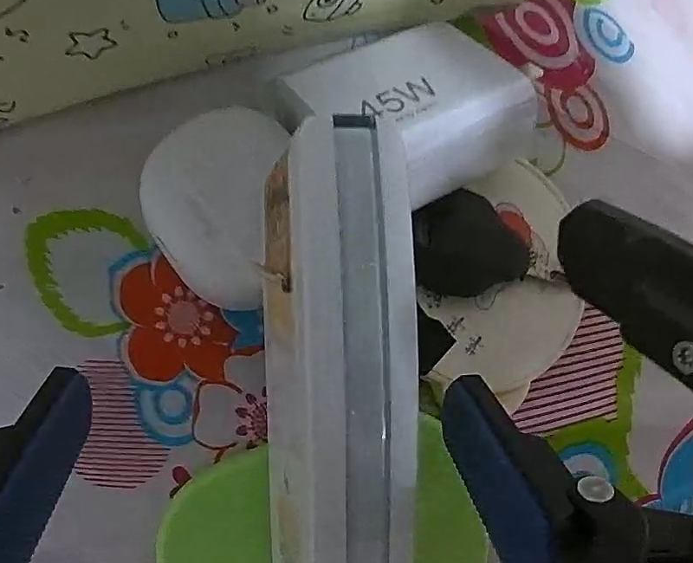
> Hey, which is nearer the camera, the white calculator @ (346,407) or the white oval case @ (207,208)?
the white calculator
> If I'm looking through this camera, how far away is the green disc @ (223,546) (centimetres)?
12.9 cm
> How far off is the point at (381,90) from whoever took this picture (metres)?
0.128 m
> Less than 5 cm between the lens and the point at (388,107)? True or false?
false
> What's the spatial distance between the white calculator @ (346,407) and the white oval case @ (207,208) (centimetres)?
6.5 cm
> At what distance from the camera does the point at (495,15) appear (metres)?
0.180 m
